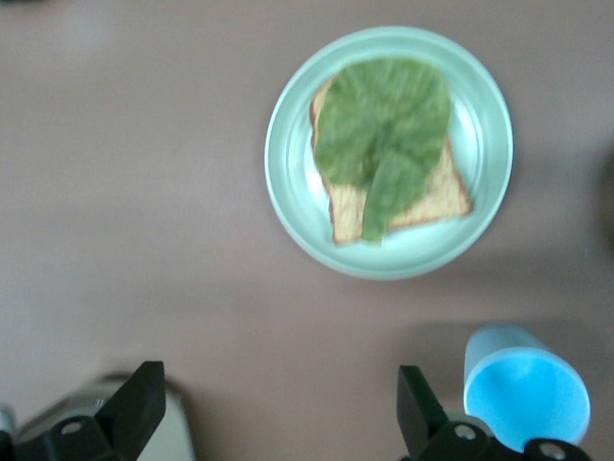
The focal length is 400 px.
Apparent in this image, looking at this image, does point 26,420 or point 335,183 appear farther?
point 26,420

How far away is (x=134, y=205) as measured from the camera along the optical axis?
41.2 cm

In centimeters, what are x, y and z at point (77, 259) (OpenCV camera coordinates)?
(-25.6, 3.2, 43.7)

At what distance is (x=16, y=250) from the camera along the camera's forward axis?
0.455 metres

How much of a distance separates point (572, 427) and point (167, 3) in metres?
0.483

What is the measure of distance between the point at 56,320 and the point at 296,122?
361 millimetres

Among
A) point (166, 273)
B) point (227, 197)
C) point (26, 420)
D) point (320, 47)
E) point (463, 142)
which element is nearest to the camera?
point (463, 142)

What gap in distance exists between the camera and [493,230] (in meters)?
0.333

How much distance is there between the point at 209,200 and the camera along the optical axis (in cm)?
39.1

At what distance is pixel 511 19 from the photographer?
312mm

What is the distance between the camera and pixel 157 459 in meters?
0.360

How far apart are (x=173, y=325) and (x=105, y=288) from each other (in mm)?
89

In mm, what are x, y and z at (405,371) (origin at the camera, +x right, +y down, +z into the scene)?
(35, 51, 141)

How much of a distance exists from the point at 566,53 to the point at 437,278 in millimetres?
203

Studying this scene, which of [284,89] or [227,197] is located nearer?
[284,89]

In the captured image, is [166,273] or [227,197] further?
[166,273]

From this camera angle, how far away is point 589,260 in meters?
0.319

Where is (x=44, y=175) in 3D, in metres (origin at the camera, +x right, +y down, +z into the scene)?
(-0.289, -0.061, 0.434)

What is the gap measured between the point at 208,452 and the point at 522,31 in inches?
19.64

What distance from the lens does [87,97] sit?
410mm

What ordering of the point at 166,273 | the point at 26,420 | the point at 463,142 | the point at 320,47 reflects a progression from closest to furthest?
1. the point at 463,142
2. the point at 320,47
3. the point at 166,273
4. the point at 26,420

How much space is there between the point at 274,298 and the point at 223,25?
26.2 cm

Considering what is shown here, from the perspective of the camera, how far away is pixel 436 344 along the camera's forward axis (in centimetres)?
35.6
